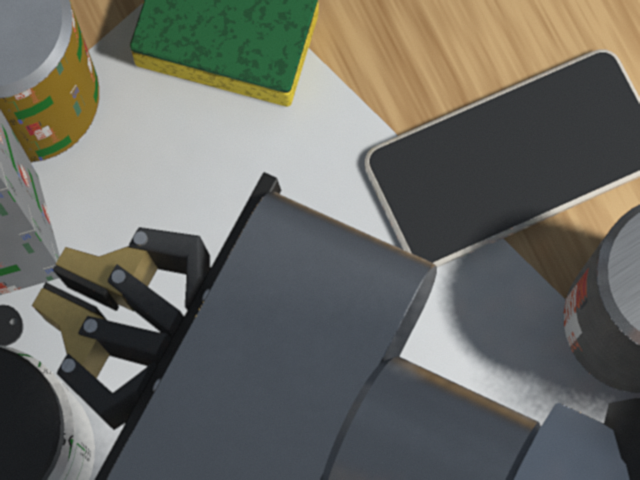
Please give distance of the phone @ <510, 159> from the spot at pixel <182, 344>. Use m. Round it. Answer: It's about 0.35 meters.
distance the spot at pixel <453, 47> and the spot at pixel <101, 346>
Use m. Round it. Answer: Close to 0.37 meters.
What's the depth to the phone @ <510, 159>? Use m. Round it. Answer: That's 0.85 meters.
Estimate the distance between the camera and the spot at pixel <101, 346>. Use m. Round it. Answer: Roughly 0.56 meters.
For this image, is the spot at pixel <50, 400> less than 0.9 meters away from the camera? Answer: Yes
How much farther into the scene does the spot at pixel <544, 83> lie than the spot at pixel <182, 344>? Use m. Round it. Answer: It's 0.32 meters deeper.
